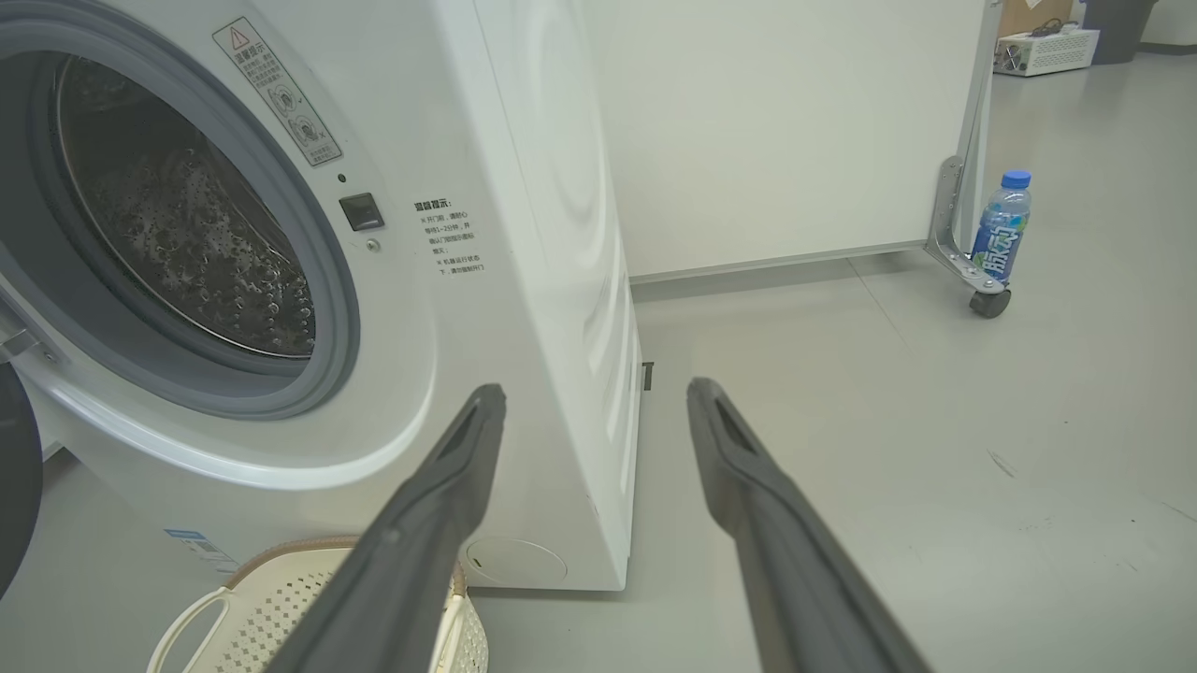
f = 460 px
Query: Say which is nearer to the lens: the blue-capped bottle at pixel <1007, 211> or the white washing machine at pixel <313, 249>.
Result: white washing machine
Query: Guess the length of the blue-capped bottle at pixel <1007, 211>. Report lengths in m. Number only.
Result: 0.168
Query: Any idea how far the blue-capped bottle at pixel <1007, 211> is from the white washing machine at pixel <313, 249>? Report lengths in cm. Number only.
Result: 93.4
